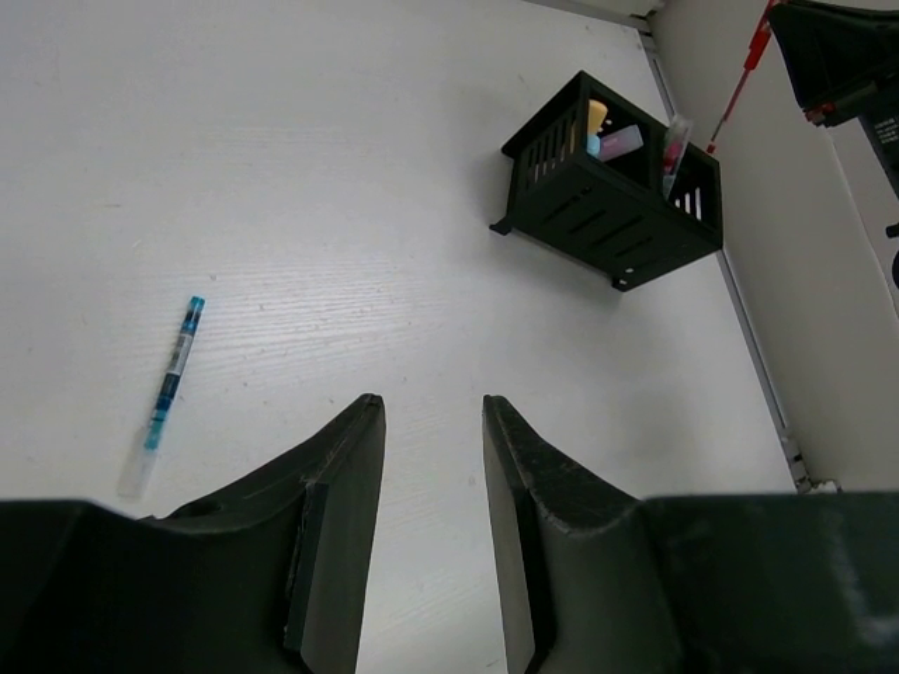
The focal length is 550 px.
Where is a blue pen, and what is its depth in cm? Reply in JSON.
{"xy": [135, 478], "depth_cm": 35.2}
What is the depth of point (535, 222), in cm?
53.5
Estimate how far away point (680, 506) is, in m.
0.034
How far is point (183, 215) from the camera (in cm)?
40.9
